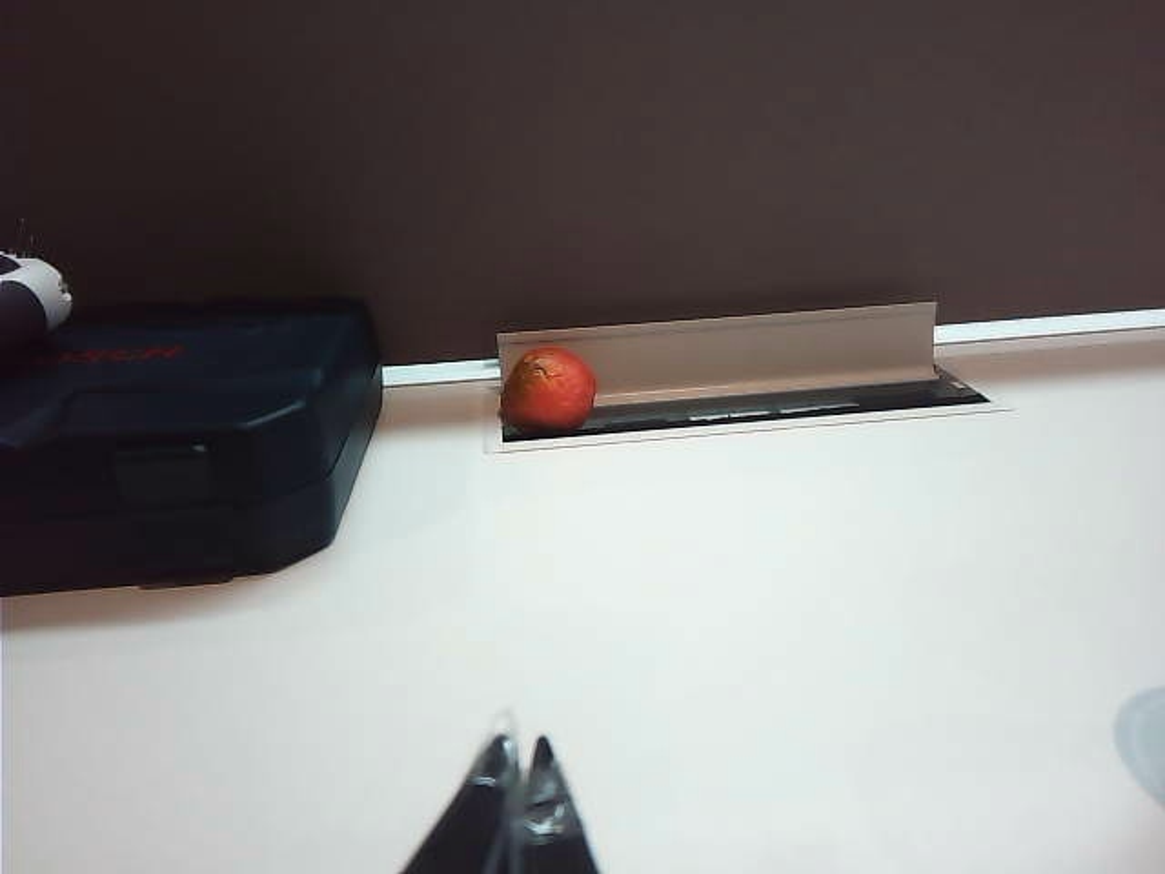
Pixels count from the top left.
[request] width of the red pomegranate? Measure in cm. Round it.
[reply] ~7 centimeters
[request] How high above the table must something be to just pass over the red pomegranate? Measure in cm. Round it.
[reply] ~5 centimeters
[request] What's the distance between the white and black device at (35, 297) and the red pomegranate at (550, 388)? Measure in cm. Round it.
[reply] ~34 centimeters
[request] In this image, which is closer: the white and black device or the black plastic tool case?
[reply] The black plastic tool case
